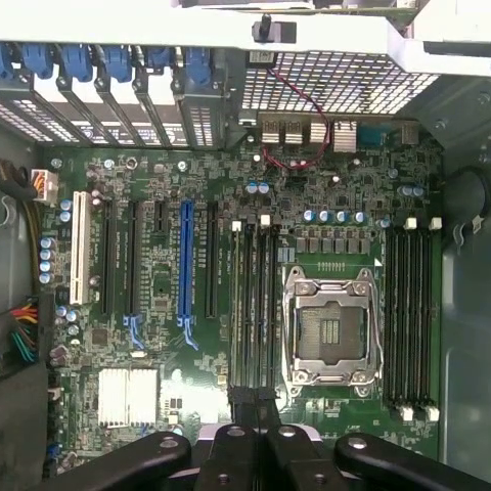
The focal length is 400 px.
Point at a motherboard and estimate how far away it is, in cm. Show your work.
Location: (206, 273)
Edges: (57, 308), (440, 294)
Apparent size = sqrt((440 - 57)^2 + (308 - 294)^2) = 383 px
True size: about 30.5 cm
Distance = focal length * true size / apparent size = 400 * 30.5 / 383 = 31.9 cm
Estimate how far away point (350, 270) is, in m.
0.324
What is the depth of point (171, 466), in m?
0.087
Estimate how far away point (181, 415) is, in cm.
31.7
